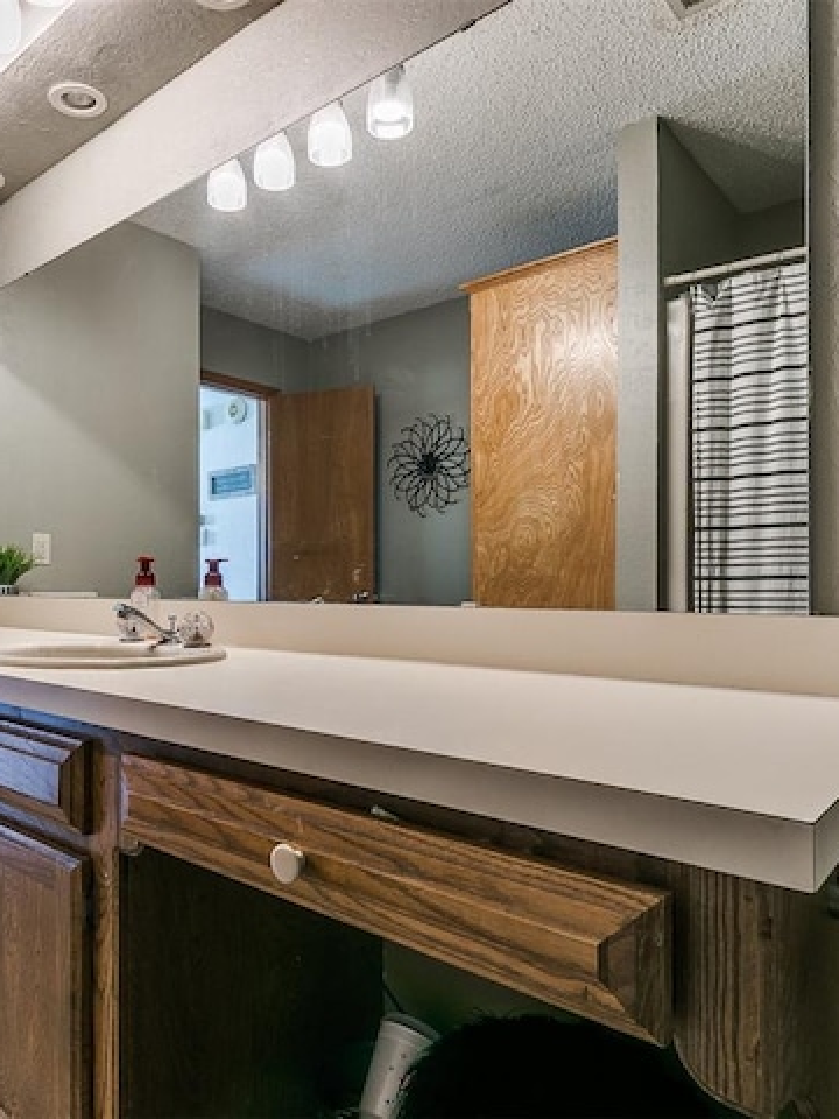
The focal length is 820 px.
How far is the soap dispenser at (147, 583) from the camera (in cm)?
173.7
